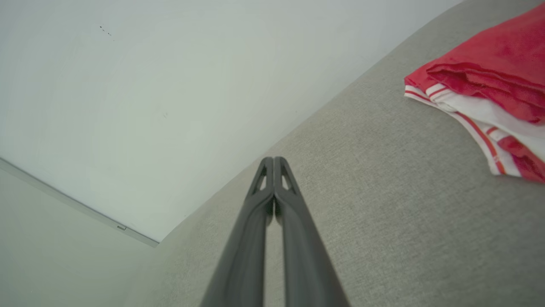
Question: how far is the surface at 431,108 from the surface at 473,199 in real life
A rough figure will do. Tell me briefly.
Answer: Just about 119 millimetres.

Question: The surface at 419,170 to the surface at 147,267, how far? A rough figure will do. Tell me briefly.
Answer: The distance is about 757 millimetres.

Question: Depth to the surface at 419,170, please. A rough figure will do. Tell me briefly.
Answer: Approximately 196 millimetres.

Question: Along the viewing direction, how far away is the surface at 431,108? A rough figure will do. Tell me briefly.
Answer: Roughly 232 millimetres.

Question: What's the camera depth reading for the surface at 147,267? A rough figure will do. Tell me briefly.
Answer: Somewhere near 625 millimetres.

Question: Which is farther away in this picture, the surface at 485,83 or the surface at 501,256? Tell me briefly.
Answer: My answer is the surface at 485,83.

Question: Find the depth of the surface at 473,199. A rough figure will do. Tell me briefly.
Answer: 153 millimetres or so.

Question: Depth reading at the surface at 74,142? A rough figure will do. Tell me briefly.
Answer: Looks like 748 millimetres.

